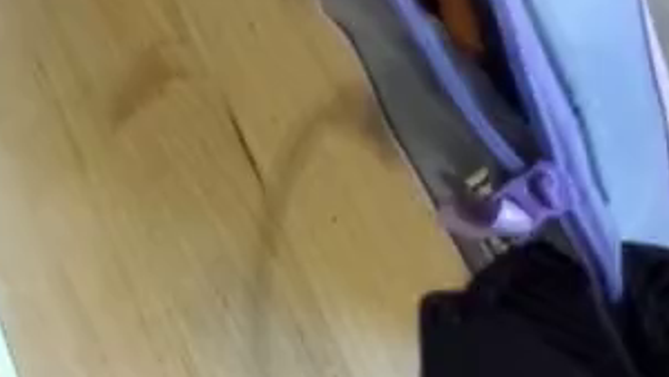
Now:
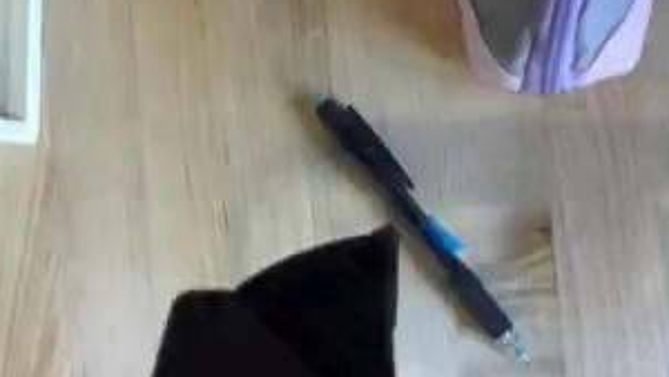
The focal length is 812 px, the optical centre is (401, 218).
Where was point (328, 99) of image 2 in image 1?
out of view
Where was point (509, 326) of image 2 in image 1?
out of view
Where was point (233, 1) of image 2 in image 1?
[229, 362]
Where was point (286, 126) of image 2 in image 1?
out of view
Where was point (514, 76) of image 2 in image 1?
out of view
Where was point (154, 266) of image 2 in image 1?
out of view
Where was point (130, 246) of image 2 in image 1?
out of view
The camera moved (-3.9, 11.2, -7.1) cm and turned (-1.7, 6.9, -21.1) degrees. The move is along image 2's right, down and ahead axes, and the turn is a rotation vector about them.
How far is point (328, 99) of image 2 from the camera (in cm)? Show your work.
In image 1: out of view, so can't triangulate
Depth ≈ 36.5 cm
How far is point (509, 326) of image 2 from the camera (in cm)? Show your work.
In image 1: out of view, so can't triangulate
Depth ≈ 35.2 cm
